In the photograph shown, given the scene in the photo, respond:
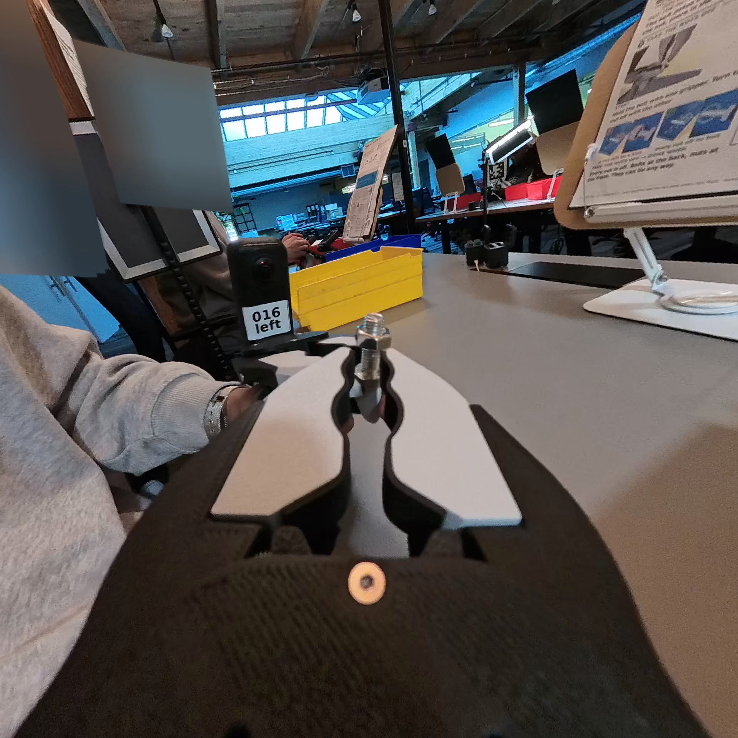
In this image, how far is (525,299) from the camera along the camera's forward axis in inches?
22.22

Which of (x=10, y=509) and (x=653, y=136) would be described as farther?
(x=653, y=136)

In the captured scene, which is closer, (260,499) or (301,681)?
(301,681)

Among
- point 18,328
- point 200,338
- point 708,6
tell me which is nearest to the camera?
point 18,328

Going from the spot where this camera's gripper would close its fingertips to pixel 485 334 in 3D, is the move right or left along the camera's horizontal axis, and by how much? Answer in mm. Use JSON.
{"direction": "right", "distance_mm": 177}

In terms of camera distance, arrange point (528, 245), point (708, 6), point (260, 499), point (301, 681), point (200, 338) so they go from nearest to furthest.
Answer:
point (301, 681)
point (260, 499)
point (708, 6)
point (200, 338)
point (528, 245)

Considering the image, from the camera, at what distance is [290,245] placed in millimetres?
1209

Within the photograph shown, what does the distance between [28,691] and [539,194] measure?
8.786 feet

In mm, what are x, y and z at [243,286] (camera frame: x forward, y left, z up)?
(245, 99, 66)

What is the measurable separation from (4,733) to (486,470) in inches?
9.67

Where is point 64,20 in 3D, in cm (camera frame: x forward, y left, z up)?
(311.3, 306.3, 350.0)

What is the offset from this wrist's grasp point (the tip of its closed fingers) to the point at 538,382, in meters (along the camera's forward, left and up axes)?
(0.196, -0.187, -0.022)

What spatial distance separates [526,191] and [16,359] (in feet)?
9.611

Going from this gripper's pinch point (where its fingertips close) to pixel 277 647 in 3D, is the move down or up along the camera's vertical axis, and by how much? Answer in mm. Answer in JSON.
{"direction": "down", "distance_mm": 46}

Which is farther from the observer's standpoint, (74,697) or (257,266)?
(257,266)

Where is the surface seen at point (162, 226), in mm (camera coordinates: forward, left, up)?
(734, 491, 337)

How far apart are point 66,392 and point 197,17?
5814 millimetres

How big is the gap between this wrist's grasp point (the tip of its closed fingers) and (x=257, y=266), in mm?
151

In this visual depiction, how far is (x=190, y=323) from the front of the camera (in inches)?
45.26

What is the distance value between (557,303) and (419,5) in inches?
262.19

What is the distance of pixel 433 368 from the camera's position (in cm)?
41.9

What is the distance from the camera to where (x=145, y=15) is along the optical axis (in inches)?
139.05

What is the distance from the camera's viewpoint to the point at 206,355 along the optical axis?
114.6 cm

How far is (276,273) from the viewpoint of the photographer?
25.4cm

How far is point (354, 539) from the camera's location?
225 mm

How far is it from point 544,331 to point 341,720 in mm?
488

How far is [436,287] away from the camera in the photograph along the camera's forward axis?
0.758 metres
